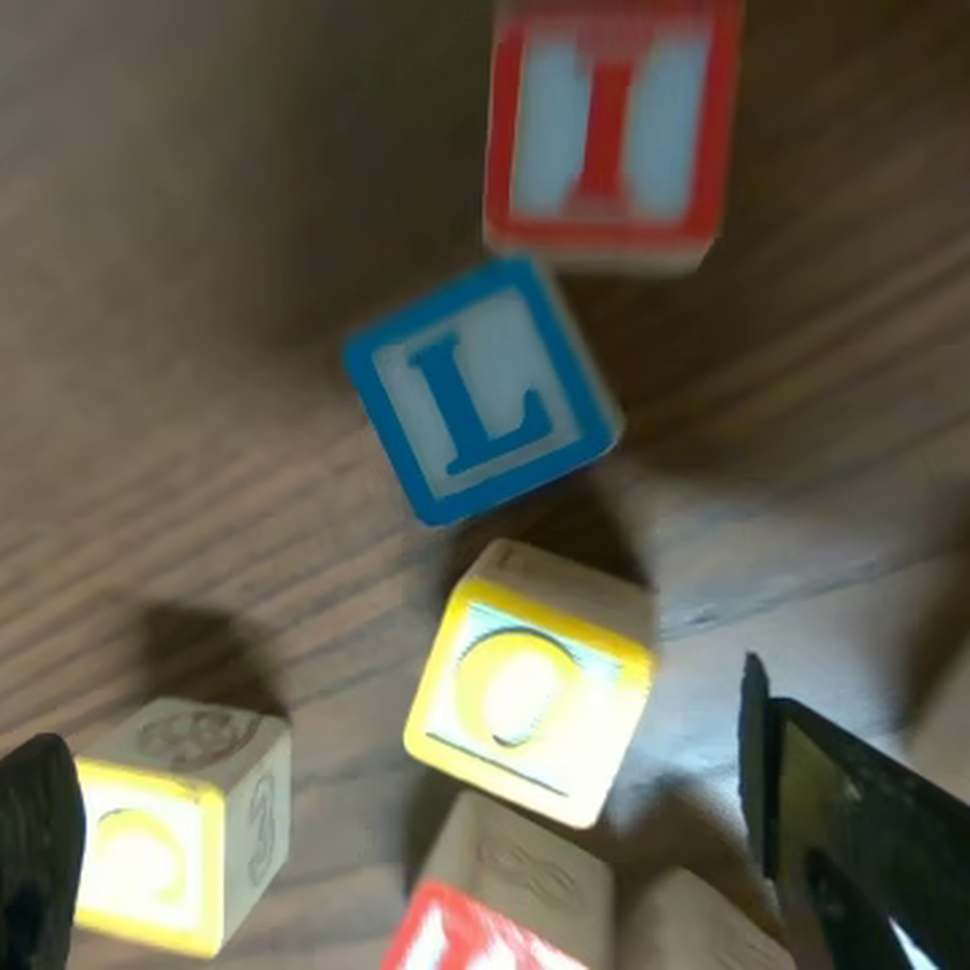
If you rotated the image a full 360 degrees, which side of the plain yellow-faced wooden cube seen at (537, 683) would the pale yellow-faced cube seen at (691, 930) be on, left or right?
right

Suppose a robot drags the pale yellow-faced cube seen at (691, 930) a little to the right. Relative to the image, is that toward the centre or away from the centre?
away from the centre

